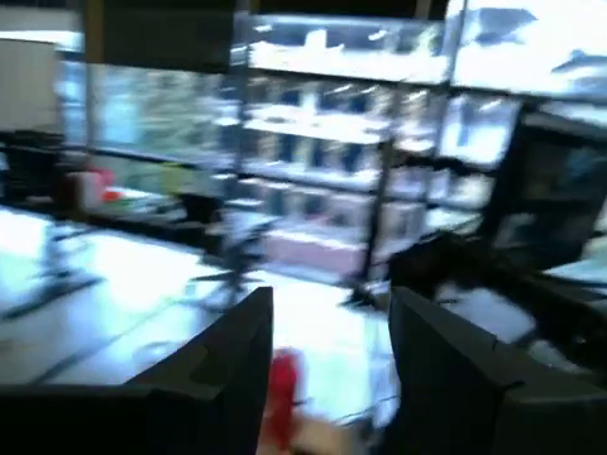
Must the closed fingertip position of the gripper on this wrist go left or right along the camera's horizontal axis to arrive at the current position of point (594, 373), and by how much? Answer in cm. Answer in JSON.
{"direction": "right", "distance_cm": 23.6}

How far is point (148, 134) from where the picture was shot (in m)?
3.66

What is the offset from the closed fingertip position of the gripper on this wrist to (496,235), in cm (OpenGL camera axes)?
(37.6, 0.4, -71.3)

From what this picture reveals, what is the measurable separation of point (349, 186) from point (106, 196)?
188.6 centimetres

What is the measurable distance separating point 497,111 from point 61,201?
3.01m

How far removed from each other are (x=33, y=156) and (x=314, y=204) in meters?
2.10

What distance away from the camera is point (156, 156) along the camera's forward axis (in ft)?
12.14

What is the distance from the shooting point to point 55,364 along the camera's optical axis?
2159 mm

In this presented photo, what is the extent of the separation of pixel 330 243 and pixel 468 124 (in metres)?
1.45

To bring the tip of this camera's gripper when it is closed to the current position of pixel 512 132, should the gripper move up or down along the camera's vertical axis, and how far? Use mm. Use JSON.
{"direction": "up", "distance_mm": 188}

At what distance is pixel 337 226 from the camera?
356.4cm

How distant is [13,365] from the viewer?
2.10m

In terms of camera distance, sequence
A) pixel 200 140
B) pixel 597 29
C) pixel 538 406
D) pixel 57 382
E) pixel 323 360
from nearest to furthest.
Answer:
pixel 538 406 → pixel 57 382 → pixel 323 360 → pixel 597 29 → pixel 200 140

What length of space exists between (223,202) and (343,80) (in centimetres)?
159.9

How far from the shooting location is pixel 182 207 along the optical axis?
2.31 m

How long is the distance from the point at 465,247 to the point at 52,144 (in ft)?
7.62

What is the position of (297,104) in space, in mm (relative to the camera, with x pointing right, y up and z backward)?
(-50, 1015, -3380)

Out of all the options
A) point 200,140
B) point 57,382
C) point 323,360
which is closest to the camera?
point 57,382

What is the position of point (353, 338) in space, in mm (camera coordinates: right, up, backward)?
(330, -738, -2732)

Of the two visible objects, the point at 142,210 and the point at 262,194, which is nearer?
the point at 142,210

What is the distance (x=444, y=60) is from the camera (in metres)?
3.09

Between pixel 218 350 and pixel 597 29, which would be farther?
pixel 597 29

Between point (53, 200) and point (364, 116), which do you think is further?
point (364, 116)

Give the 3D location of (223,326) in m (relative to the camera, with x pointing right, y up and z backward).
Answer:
(-0.016, -0.019, -0.078)

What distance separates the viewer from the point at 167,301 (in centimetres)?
303.0

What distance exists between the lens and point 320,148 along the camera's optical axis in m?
3.44

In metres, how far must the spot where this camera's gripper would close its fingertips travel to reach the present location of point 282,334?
2.65
